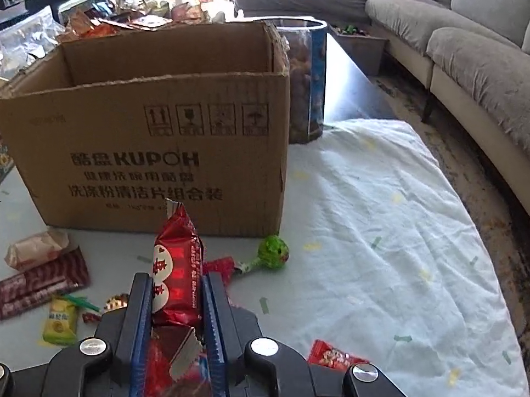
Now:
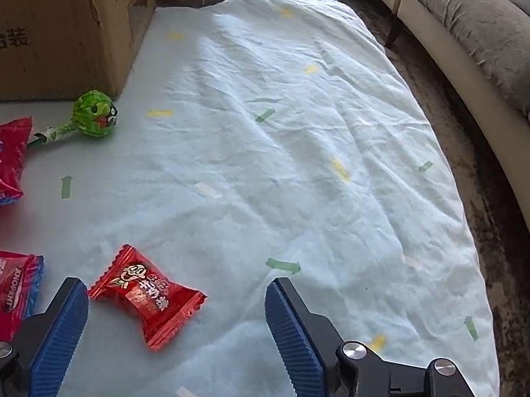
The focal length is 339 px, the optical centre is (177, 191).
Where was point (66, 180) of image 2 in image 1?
[262, 300]
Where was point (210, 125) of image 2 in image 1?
[346, 254]
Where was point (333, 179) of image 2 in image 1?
[422, 282]
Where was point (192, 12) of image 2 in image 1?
[303, 150]
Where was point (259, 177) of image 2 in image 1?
[381, 288]
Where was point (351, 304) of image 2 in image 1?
[440, 354]
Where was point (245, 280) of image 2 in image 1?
[385, 350]
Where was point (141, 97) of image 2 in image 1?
[293, 234]
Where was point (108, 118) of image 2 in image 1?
[286, 256]
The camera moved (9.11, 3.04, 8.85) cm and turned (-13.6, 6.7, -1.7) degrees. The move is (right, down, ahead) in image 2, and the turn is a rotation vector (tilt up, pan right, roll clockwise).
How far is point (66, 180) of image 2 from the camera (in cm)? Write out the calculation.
Match in image 1: (262, 300)
Lens distortion: too large to triangulate
Depth by eye ≈ 17.0 cm
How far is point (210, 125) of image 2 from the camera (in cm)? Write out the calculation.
Match in image 1: (346, 254)
Lens distortion: too large to triangulate
Depth by eye ≈ 18.9 cm
